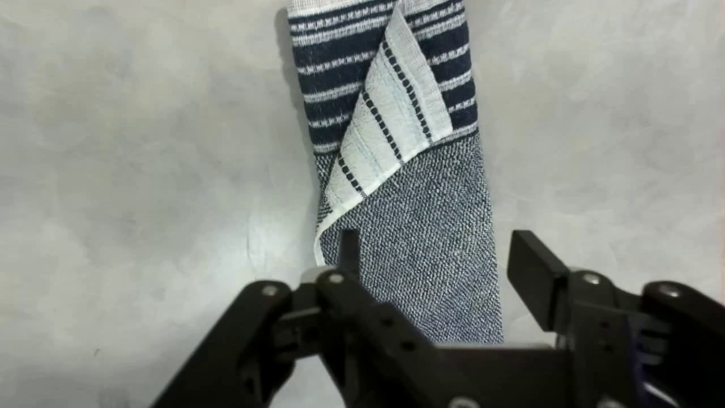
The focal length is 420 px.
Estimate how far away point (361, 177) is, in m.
0.31
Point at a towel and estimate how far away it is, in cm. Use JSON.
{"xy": [381, 51], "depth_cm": 28.4}
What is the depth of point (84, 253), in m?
0.34
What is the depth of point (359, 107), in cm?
29.5
